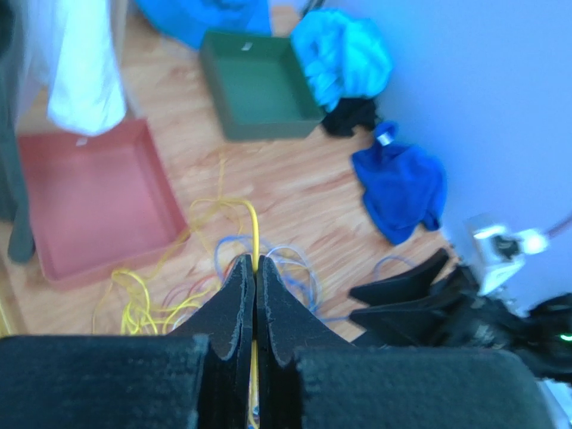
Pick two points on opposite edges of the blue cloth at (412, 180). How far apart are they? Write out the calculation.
Physical span ≈ 17.3 cm
Edges: (363, 200), (443, 169)
Apparent span = sqrt((443 - 363)^2 + (200 - 169)^2) = 86 px
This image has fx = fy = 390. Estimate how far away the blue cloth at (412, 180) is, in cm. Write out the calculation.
Distance from the camera = focal length * physical span / apparent span = 390 * 17.3 / 86 = 78.5 cm
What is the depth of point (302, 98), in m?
0.760
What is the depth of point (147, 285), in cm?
52.9
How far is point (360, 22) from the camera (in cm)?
79.2
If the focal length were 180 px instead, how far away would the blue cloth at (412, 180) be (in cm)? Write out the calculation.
Distance from the camera = focal length * physical span / apparent span = 180 * 17.3 / 86 = 36.2 cm
